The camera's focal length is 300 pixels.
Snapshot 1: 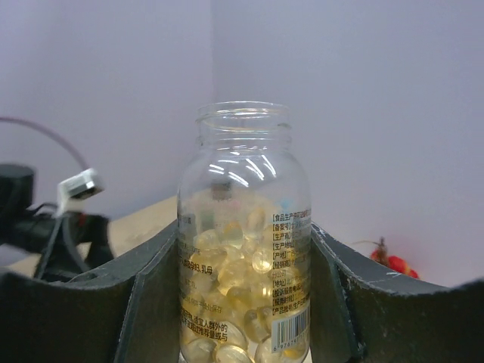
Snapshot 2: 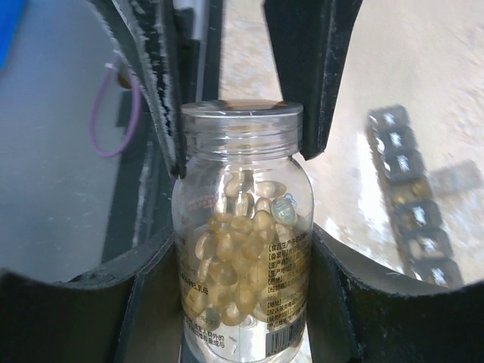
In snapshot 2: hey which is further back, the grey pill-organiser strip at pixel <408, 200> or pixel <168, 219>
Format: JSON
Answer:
{"result": "pixel <168, 219>"}
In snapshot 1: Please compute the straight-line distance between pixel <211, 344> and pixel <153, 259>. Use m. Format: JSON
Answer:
{"result_m": 0.034}
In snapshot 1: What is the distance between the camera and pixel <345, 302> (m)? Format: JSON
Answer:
{"result_m": 0.075}
